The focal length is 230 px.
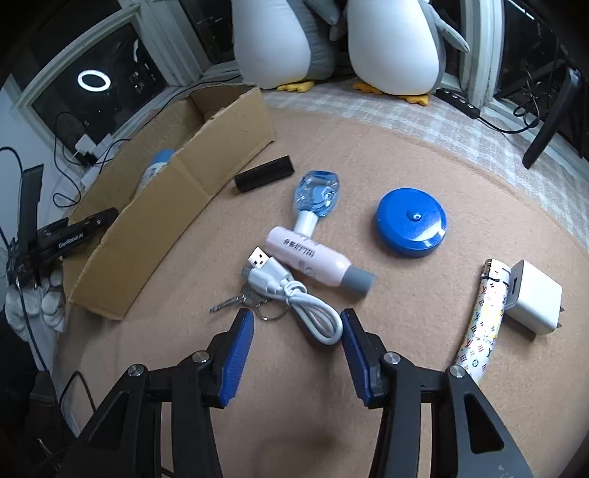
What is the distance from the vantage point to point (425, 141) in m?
0.173

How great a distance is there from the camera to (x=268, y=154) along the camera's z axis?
21.0cm

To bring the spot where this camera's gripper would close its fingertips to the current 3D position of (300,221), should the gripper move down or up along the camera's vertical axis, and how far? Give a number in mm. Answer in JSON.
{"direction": "up", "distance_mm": 60}

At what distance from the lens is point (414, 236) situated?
0.126 m

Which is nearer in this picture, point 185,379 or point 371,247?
point 185,379

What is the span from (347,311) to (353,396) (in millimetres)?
52

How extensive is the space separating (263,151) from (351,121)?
9.9 centimetres

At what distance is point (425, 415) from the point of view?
0.091 metres

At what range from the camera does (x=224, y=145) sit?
171 mm

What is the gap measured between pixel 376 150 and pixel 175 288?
0.212 m

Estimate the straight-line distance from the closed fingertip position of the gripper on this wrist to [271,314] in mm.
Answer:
20

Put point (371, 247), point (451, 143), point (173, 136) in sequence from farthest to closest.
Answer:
point (173, 136)
point (451, 143)
point (371, 247)

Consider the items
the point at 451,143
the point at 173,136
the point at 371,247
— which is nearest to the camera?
the point at 371,247

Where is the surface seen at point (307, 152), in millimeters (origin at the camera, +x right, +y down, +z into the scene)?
(12, -98, 199)

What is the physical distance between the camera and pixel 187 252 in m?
0.181

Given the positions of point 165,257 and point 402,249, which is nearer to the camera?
point 402,249

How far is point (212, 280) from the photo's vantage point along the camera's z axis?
16.3 cm

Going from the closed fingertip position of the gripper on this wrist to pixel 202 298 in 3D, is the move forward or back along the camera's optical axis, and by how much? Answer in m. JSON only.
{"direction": "forward", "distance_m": 0.030}

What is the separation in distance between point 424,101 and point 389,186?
0.165 m

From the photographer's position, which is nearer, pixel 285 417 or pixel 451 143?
pixel 285 417

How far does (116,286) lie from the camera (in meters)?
0.148

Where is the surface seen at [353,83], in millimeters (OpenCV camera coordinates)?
(86, -253, 256)

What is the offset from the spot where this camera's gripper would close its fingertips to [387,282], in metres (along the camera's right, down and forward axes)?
(0.056, -0.020, 0.003)

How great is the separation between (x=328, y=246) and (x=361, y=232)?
2.5 centimetres

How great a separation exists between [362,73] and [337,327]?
29.3 centimetres

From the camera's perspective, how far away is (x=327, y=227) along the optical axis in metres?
0.159

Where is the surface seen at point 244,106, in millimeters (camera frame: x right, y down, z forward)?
(-44, -129, 163)
